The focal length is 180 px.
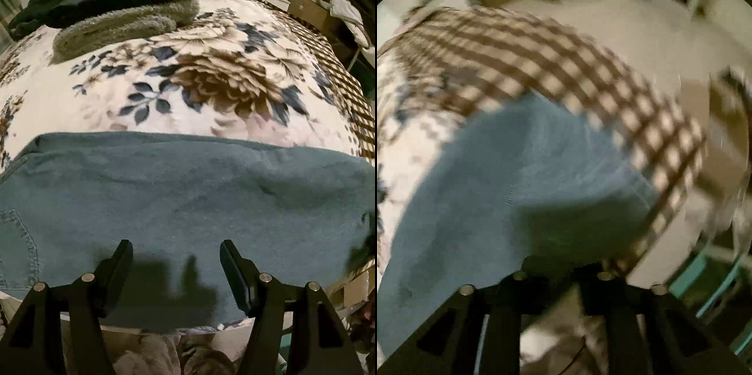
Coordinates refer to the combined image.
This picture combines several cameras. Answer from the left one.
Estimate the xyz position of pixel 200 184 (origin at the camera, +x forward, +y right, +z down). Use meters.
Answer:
(0.195, 0.015, -0.003)

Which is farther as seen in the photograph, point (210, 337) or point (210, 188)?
point (210, 337)

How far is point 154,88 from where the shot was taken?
0.705 ft

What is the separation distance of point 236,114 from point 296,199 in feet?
0.42

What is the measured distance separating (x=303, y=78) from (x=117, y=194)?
364mm

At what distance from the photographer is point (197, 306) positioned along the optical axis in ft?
0.54

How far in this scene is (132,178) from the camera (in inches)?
7.68

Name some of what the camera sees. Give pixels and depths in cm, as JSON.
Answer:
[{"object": "floral blanket", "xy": [145, 86], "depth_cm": 21.6}]

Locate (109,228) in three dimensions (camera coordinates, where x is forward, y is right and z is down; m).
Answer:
(0.187, -0.090, 0.048)

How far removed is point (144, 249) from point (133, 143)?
12.5cm

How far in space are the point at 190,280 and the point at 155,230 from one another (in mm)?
68

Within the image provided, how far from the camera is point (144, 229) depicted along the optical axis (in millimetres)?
188

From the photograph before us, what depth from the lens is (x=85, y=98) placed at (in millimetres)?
215

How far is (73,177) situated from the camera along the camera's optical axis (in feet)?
0.63

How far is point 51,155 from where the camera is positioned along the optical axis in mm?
191

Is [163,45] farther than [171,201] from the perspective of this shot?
Yes

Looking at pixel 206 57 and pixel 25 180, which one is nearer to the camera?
pixel 25 180

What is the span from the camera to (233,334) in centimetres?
52.3
